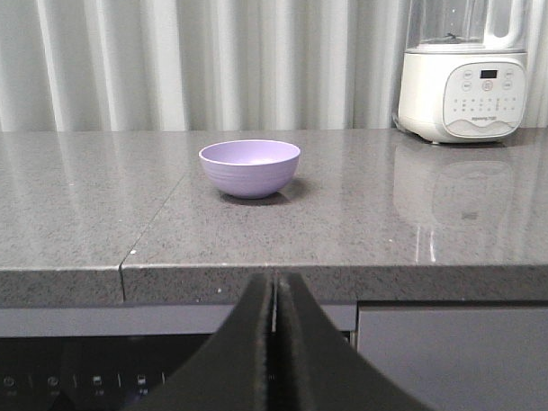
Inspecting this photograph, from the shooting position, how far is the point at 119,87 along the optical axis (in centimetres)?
98.9

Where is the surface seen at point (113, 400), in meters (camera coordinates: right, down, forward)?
(-0.171, 0.209, 0.488)

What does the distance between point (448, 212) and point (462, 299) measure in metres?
0.133

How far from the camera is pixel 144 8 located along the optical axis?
3.129 feet

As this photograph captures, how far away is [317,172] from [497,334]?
13.19 inches

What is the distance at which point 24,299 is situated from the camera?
43.1cm

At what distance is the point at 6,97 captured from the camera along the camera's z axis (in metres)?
1.000

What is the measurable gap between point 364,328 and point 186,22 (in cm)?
76.5

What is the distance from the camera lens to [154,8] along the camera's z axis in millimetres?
935

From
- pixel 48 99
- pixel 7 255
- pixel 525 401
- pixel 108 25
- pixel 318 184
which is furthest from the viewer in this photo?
pixel 48 99

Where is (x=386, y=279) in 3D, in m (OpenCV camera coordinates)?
(0.104, 0.069, 0.417)

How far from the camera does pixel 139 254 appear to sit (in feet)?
1.438

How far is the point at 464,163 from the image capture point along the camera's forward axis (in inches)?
28.30

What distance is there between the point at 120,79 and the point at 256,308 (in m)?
0.998

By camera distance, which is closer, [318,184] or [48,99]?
[318,184]

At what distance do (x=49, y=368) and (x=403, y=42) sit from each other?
33.91 inches

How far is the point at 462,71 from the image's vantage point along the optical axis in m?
0.757

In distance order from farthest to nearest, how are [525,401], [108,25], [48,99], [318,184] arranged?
[48,99] → [108,25] → [318,184] → [525,401]

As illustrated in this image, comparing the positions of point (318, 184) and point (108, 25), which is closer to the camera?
point (318, 184)

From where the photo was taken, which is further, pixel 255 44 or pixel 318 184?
pixel 255 44

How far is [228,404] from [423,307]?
416 mm

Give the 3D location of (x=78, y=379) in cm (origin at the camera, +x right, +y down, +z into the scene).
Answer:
(-20.4, 18.2, 47.8)

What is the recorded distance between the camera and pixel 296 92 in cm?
98.3
